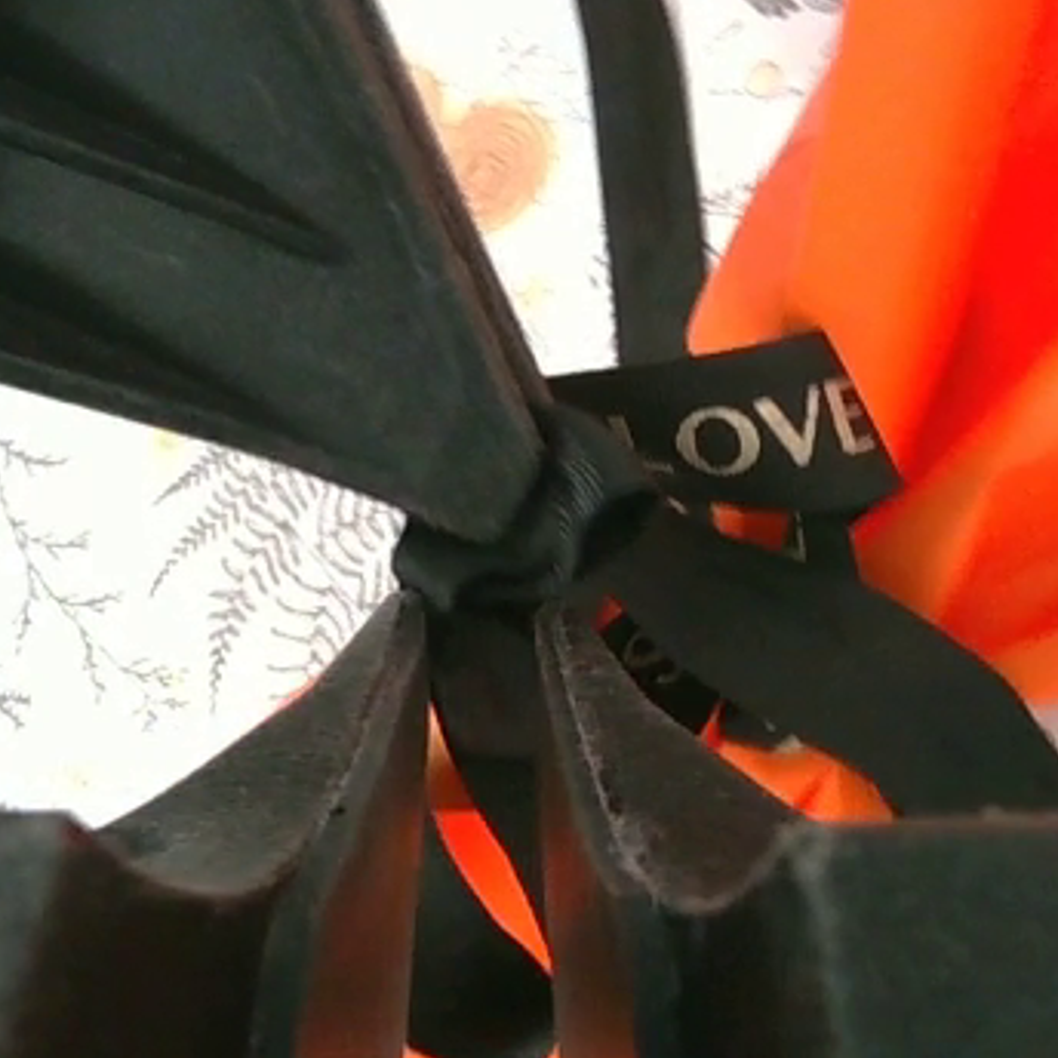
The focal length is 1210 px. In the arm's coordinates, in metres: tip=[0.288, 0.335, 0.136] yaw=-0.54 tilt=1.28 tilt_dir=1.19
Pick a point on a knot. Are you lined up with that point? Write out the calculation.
Knot: pixel (592, 499)
Where the gripper would land, going straight down: (478, 627)
Gap right in the image ≈ 0.020 m
Gap up in the image ≈ 0.010 m
Image right, in the arm's axes = (cos(yaw), sin(yaw)) = (cos(-0.54), sin(-0.54)) = (0.858, -0.514)
Image up, in the arm's axes = (-sin(yaw), cos(yaw)) = (0.514, 0.858)
Move = gap right × image right + gap up × image up = 0.020 × (0.858, -0.514) + 0.010 × (0.514, 0.858) = (0.022, -0.002) m
Target = tip + move = (0.288, 0.335) + (0.022, -0.002) = (0.310, 0.333) m
Length of the move = √(0.022² + (-0.002)²) = 0.022 m
Lined up (within 0.02 m)? 0.022 ≥ 0.02, so no
